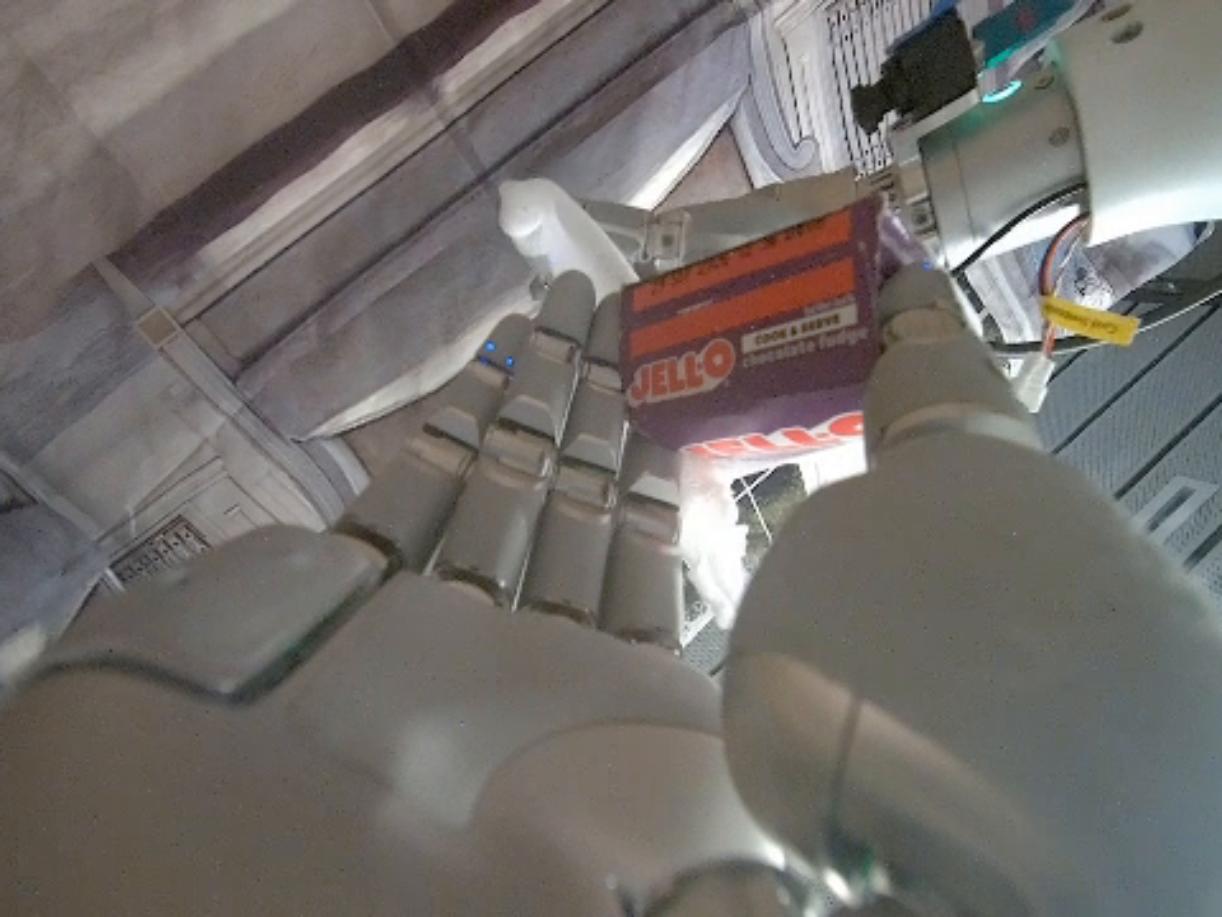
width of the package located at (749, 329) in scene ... 5.3 cm
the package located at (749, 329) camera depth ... 11.8 cm
